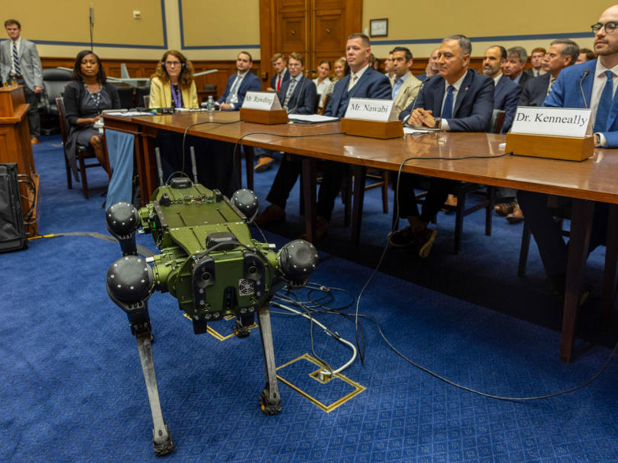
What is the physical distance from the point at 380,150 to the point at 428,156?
215 millimetres

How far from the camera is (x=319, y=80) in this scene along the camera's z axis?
20.0 feet

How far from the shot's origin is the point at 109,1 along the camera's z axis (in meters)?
8.27

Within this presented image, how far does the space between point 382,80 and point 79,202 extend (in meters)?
2.46

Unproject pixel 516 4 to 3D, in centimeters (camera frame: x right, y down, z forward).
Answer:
(235, -258, 564)

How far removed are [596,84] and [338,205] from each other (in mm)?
2058

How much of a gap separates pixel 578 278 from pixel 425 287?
82cm

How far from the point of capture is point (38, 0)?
767 cm

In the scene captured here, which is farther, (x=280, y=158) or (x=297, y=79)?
(x=280, y=158)

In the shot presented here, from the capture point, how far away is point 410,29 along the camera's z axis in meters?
6.51

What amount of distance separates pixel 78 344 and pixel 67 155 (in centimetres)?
266

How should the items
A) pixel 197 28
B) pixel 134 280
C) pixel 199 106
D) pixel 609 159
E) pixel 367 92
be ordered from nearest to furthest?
pixel 134 280 < pixel 609 159 < pixel 367 92 < pixel 199 106 < pixel 197 28

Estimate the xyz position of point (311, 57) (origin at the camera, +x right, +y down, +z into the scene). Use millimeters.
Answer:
(37, -2724, 7762)

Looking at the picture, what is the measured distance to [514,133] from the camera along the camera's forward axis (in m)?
1.78

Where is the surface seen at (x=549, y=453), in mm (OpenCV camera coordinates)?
(620, 574, 1281)

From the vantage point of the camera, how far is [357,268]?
2548 mm

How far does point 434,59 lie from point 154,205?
11.5 feet

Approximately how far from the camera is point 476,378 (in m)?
1.60

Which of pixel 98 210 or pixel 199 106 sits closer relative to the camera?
pixel 98 210

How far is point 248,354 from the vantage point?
1.75 metres

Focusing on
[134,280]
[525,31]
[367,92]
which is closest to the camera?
[134,280]

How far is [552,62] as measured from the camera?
3.85 metres

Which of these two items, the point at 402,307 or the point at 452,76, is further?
the point at 452,76
